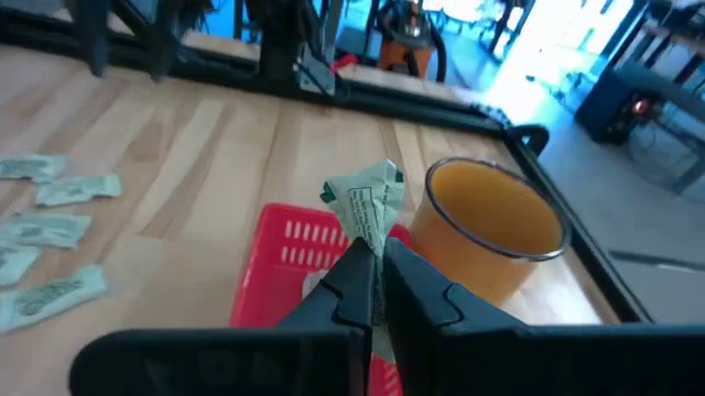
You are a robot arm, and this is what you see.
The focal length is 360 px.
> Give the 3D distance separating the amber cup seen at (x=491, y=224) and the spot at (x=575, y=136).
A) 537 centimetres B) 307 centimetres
B) 307 centimetres
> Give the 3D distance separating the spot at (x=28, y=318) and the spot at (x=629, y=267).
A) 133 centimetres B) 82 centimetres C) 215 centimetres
C) 215 centimetres
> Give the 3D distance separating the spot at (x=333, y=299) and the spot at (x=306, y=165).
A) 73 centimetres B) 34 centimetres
B) 34 centimetres
